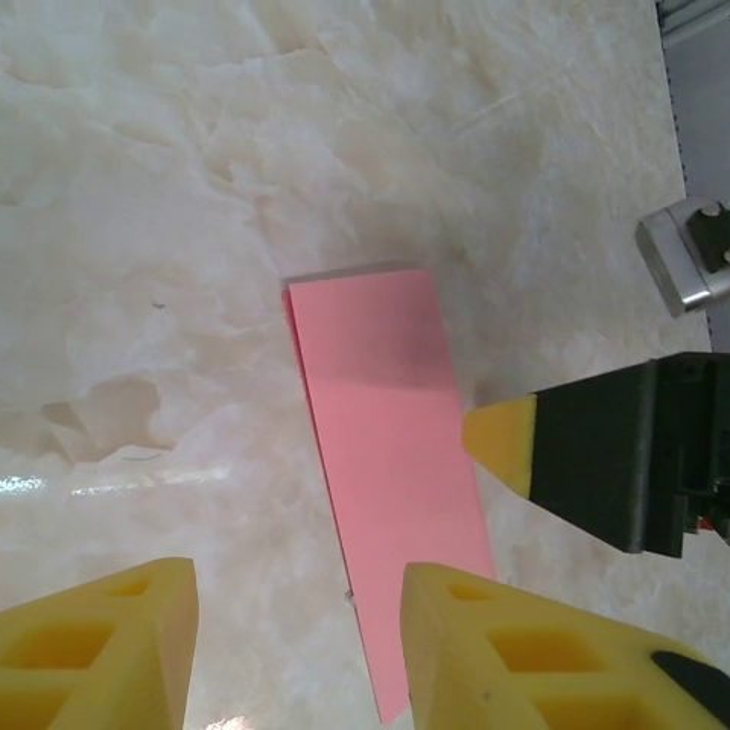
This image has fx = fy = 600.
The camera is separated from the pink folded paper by 0.280 m.
